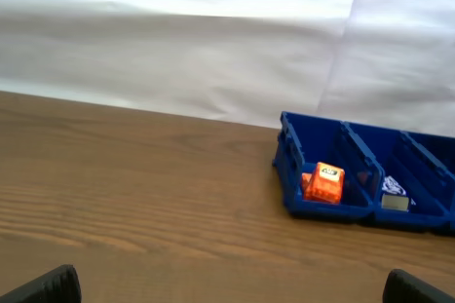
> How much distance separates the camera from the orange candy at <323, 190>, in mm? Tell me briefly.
In this image, the depth of the orange candy at <323, 190> is roughly 385 millimetres.
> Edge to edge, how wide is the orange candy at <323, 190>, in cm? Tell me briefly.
From the image, the width of the orange candy at <323, 190> is estimated at 3.9 centimetres.
